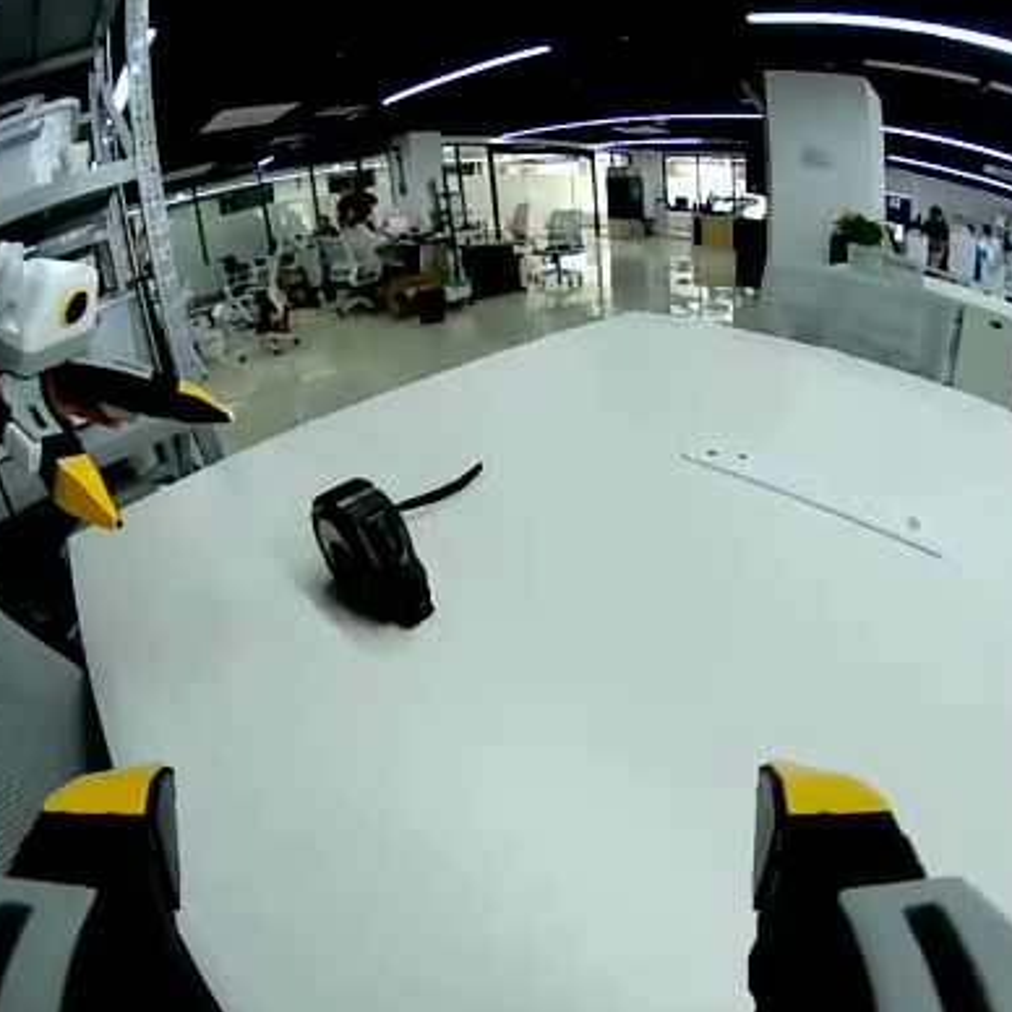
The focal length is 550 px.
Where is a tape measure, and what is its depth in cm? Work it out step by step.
Position in the image: (374, 551)
Edge pixels: (395, 503), (409, 627)
Size in the image = sqrt((409 - 395)**2 + (627 - 503)**2) = 125 px
Physical size ~ 8.7 cm
Depth = focal length * physical size / size in the image = 550 * 8.7 / 125 = 38.3 cm
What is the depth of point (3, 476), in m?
0.874
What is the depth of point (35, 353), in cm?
24.4
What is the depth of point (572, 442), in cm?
60.1
